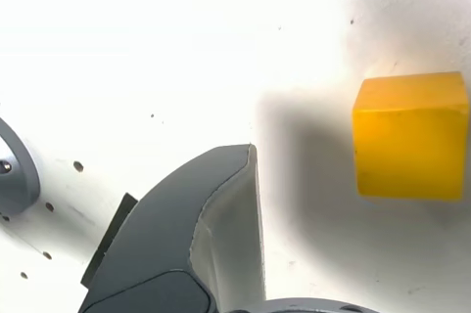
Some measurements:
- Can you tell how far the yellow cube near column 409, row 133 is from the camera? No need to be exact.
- About 14 centimeters.
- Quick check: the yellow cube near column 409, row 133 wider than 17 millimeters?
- Yep.
